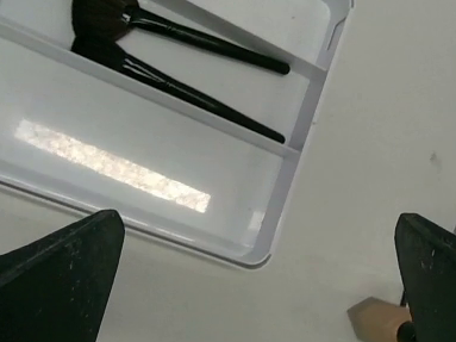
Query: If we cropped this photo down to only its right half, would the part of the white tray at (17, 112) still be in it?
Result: No
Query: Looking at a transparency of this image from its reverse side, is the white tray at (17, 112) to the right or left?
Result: Right
